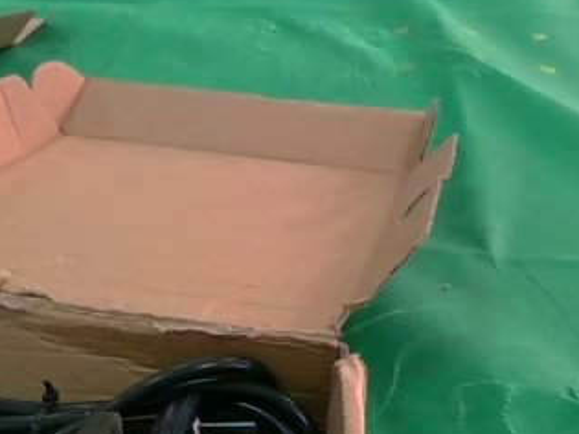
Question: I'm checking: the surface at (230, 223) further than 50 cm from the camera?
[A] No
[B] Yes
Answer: A

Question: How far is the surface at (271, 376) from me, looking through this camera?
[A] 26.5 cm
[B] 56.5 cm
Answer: A

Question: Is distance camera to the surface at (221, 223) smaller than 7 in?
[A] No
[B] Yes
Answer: A

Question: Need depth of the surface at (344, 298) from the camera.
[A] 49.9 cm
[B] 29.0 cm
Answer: B

